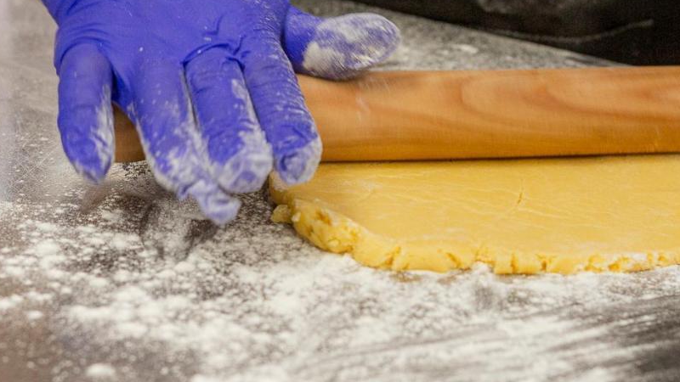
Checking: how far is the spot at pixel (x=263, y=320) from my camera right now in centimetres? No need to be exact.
69 cm.

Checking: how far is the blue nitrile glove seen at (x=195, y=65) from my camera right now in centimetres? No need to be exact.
75 cm.

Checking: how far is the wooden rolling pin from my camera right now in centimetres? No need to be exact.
81 cm.

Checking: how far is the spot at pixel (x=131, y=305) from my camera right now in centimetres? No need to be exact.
70 cm.

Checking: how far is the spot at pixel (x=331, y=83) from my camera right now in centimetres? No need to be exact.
79 cm.

